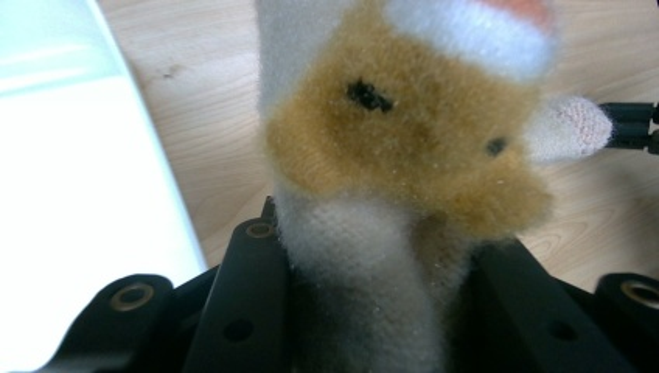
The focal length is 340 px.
### How far away does the spot at pixel (367,322) sit from the point where this was shot?
[A] 12.7 cm
[B] 6.6 cm
[C] 47.3 cm
[D] 24.5 cm
B

### Would you say the spot at pixel (48,188) lies more than 30 cm from where the camera is?
[A] Yes
[B] No
B

### how far is the spot at pixel (633,48) from the spot at pixel (123,268) in real life
[A] 54.7 cm
[B] 104.7 cm
A

